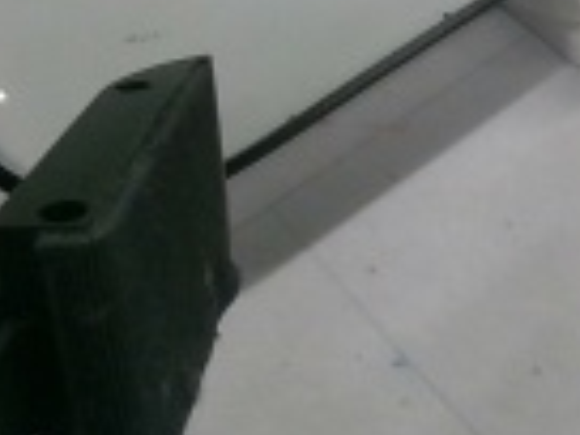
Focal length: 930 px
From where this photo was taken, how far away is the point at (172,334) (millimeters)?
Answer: 94 mm
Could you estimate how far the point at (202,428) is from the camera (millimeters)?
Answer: 167 mm
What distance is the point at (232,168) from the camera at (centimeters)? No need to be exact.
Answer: 16 cm
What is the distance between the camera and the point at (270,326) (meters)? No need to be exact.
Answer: 0.18 m
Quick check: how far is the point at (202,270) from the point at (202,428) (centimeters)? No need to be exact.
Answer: 7 cm
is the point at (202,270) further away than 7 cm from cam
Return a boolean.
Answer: true
